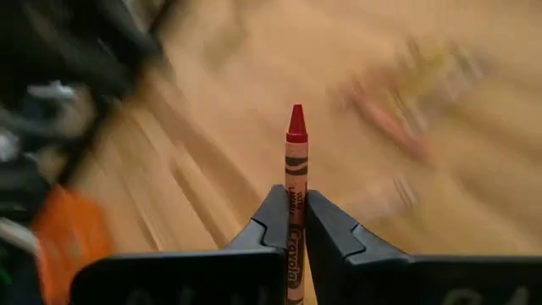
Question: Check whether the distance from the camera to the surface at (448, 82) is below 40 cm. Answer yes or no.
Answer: yes

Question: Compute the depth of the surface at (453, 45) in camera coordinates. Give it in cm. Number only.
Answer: 24.6

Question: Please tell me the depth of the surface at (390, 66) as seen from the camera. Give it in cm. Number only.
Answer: 27.0

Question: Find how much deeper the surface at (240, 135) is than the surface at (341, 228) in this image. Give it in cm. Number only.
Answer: 28.8

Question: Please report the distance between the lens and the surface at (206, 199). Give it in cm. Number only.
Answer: 36.9

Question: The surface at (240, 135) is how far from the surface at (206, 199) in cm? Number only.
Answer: 9.8

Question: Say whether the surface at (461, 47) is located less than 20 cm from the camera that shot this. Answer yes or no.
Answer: no

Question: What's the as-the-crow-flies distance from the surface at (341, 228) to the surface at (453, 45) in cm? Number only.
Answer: 25.4

